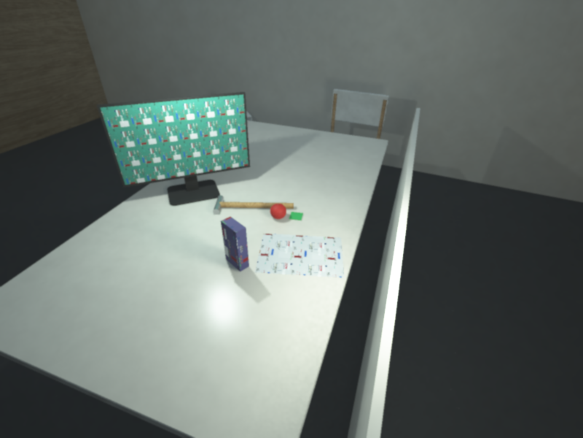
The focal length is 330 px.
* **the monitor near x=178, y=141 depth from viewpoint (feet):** 4.4
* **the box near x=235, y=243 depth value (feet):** 3.4
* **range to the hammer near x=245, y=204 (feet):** 4.5
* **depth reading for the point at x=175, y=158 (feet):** 4.5
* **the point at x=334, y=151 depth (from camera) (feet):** 6.2
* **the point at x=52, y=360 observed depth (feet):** 2.7
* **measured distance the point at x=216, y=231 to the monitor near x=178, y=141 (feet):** 1.3
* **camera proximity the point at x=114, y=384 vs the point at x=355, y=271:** point at x=114, y=384
